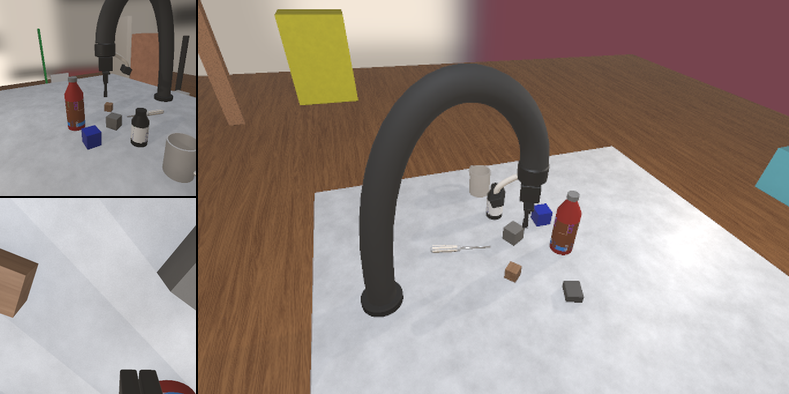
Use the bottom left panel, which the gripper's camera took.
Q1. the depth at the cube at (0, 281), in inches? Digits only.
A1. 6.0

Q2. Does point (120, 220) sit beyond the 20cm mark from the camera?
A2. no

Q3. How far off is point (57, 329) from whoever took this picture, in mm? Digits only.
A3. 199

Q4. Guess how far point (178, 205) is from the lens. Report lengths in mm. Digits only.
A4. 164

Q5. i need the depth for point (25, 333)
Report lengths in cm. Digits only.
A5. 20.2

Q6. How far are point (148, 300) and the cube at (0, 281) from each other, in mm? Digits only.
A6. 106

